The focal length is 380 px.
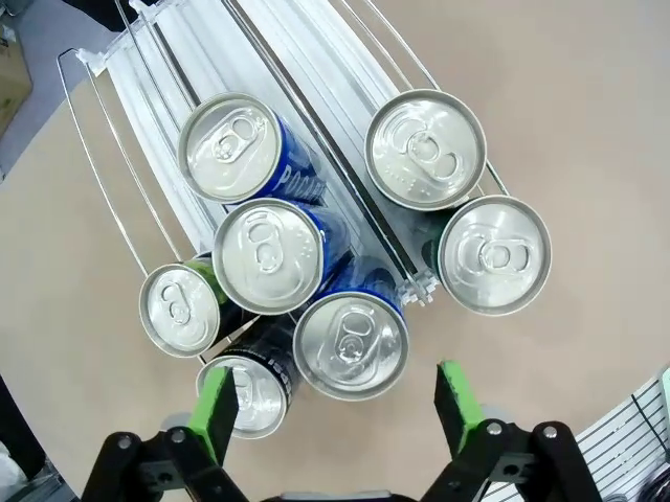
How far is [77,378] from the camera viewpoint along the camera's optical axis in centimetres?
35.6

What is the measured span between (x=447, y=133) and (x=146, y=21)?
12.96 inches

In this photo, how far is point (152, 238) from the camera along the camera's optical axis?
32.2 centimetres

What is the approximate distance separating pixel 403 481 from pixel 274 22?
0.443 m

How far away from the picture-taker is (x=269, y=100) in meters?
0.291

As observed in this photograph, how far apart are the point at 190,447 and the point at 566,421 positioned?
35.4cm

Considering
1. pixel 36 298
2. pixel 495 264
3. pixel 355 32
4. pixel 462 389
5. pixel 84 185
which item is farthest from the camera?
pixel 36 298

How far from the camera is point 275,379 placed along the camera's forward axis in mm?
186

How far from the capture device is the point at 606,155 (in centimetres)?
26.4

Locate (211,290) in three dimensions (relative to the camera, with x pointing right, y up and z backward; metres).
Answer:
(-0.064, -0.019, -0.186)

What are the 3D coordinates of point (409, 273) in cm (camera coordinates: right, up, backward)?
(5.7, -1.6, -29.2)

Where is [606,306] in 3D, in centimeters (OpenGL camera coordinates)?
(24.5, -4.8, -27.9)

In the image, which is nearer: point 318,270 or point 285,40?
point 318,270

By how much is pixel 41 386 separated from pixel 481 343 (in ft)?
1.739

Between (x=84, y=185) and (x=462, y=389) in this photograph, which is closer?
(x=462, y=389)

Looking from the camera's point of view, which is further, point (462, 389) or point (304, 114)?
point (304, 114)

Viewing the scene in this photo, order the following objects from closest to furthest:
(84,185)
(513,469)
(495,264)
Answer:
(513,469) → (495,264) → (84,185)

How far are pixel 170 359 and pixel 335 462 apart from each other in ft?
0.620

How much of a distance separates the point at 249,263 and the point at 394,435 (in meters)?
0.239

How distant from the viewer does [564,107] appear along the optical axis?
0.868ft

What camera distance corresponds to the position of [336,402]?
317 millimetres

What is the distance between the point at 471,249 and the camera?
0.152 m

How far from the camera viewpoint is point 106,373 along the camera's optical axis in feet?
1.140
